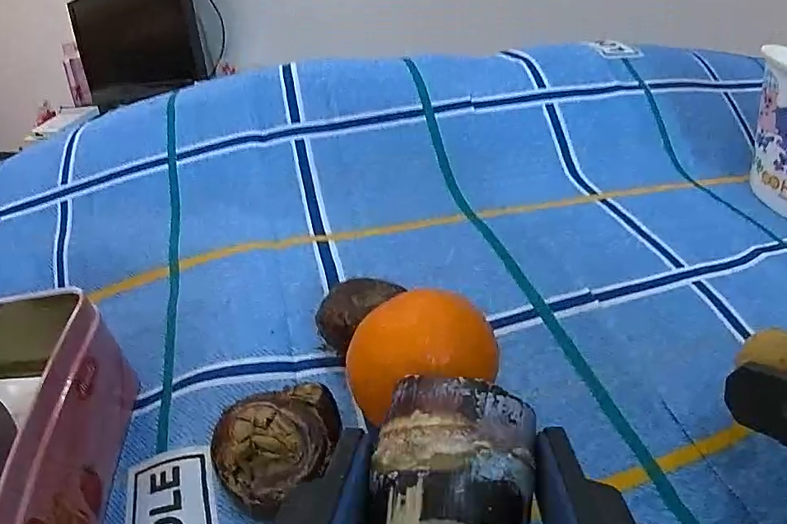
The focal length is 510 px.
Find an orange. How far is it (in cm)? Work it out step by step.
Pixel: (418, 333)
Edge pixels: (347, 374), (487, 322)
Size in the image = sqrt((487 - 347)**2 + (374 - 322)**2) = 149 px
Physical size ~ 4.4 cm
Distance = focal length * physical size / size in the image = 510 * 4.4 / 149 = 15.1 cm
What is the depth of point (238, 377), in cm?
17.9
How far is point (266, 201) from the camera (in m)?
0.26
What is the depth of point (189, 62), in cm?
137.0
